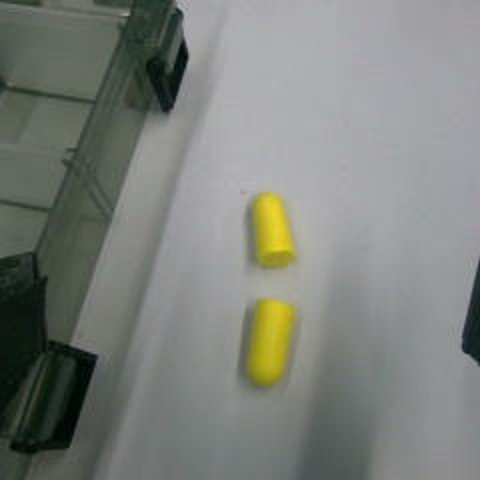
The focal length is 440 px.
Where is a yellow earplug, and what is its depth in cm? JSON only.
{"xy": [273, 237], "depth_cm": 13.7}
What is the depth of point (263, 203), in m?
0.144
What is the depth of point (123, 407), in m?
0.133
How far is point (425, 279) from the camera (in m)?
0.143
